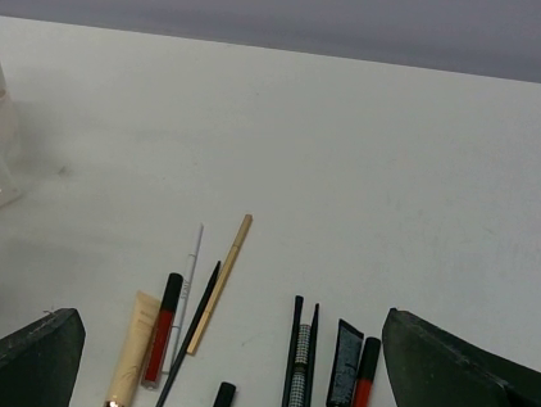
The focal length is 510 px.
Suppose the black tube at 341,380 stays put and the tan tube at 127,367 gets nudged away from it. Seen from the camera, does the tan tube at 127,367 slide right or left? Left.
Were the black tube at 341,380 and the tan tube at 127,367 swapped, would the camera then see the tan tube at 127,367 to the right or left of the black tube at 341,380? Right.
Ranking the objects by how close they appear to the image's bottom edge, closest first, does the tan pencil at 230,265 rank above the black tube at 341,380? No.
